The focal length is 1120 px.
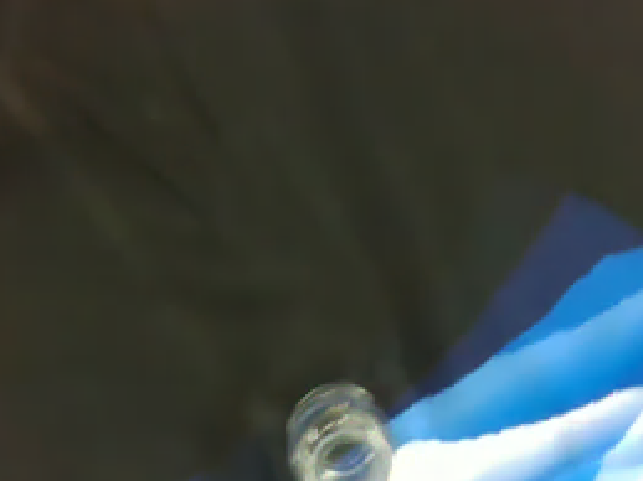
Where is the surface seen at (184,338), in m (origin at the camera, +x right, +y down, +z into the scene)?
(-0.065, 0.046, 0.530)

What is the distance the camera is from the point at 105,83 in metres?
0.53

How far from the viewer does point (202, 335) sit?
1.742ft

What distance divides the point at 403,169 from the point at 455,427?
0.13 meters

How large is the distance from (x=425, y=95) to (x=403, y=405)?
0.15m

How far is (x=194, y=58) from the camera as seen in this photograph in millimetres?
528

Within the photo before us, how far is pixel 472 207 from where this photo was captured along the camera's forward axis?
540mm

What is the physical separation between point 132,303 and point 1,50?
12.8cm

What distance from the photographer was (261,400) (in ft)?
1.75

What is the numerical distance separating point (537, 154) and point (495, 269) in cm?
5.8

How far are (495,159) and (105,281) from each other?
194 millimetres

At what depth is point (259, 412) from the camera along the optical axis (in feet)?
1.75

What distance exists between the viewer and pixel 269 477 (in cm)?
53.4

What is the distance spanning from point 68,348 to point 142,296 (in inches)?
1.67

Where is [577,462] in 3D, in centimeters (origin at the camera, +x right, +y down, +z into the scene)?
(12.7, 11.0, 54.6)

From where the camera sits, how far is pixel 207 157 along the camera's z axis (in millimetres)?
530

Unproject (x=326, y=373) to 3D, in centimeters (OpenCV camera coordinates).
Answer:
(0.2, 6.4, 53.5)

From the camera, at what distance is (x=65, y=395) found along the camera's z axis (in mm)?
527
